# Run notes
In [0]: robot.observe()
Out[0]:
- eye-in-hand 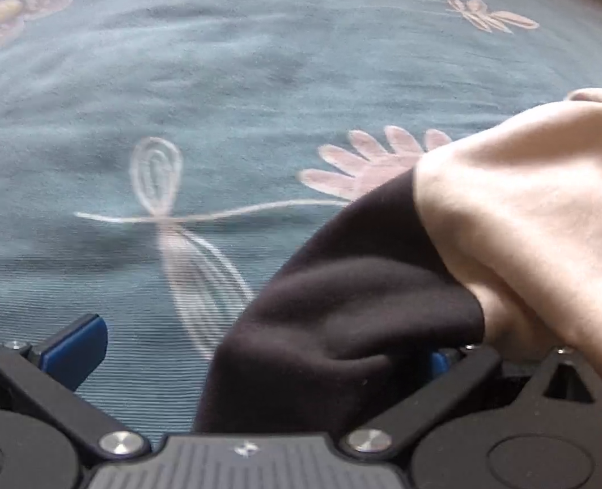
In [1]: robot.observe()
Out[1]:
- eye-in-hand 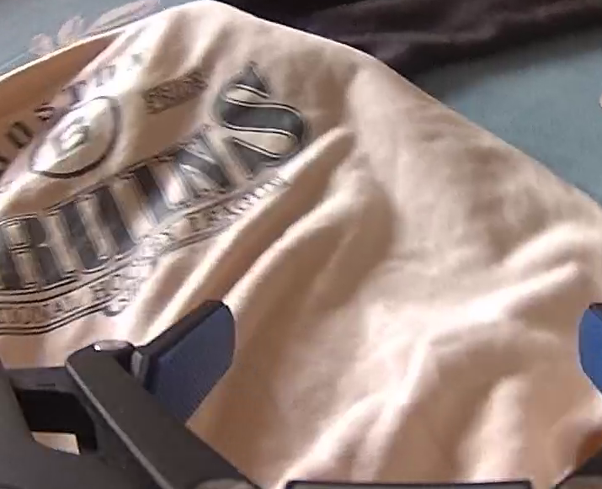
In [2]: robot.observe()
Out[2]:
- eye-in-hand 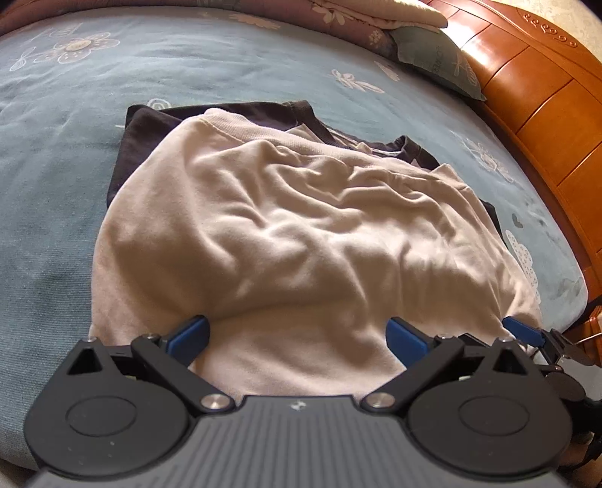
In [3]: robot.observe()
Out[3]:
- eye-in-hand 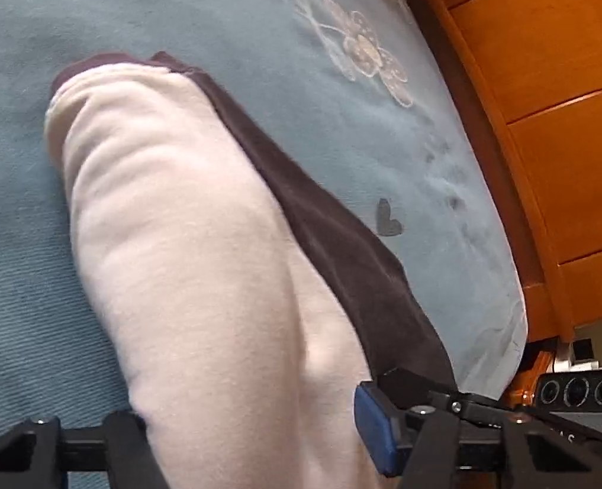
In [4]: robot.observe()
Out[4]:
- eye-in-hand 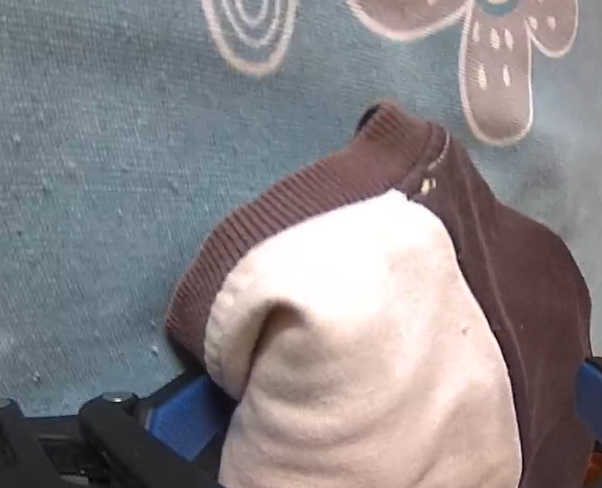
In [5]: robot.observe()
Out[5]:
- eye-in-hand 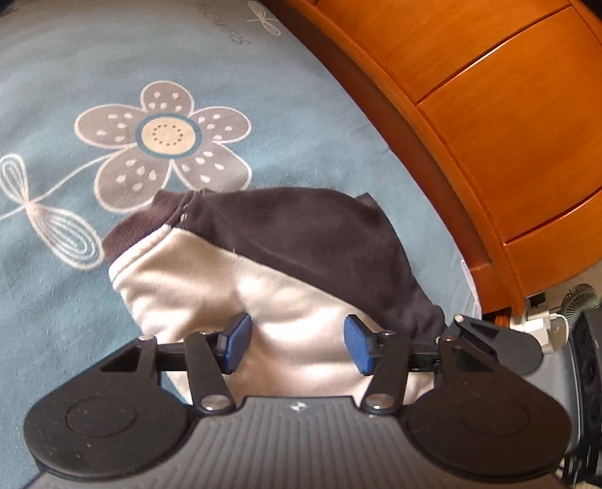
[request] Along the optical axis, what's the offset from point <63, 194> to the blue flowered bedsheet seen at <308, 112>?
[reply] 17 centimetres
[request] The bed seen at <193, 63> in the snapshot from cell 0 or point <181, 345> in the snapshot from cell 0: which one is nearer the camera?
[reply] point <181, 345> in the snapshot from cell 0
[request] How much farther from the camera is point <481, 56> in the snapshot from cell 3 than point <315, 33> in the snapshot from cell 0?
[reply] 41 centimetres
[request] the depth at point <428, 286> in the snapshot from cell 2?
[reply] 21 centimetres
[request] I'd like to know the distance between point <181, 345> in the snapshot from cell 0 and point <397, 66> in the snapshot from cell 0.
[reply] 25 centimetres
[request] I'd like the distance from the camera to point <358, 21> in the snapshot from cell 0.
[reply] 34 centimetres
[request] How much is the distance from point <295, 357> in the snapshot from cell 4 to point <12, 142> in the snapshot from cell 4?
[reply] 8 centimetres
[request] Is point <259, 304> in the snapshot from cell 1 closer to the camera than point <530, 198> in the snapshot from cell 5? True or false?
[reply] true
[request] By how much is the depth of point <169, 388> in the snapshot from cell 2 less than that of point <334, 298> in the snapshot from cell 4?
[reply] 5 centimetres
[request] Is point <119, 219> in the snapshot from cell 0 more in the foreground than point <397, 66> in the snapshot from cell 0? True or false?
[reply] true
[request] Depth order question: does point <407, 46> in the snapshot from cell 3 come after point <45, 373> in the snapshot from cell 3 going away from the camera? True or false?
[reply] true
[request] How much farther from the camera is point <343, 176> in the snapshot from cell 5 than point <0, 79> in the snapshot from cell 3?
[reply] 16 centimetres
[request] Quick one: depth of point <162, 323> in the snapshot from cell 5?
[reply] 12 centimetres
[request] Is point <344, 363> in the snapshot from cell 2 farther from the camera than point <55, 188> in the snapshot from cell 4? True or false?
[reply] true
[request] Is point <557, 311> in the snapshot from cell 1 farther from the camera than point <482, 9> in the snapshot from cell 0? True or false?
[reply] false
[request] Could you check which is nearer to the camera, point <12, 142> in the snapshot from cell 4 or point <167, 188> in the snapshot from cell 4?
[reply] point <12, 142> in the snapshot from cell 4
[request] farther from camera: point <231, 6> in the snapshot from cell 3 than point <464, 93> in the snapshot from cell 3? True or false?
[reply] false
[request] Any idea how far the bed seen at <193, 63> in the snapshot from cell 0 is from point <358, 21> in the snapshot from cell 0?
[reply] 16 centimetres
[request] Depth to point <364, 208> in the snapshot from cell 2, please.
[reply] 23 centimetres
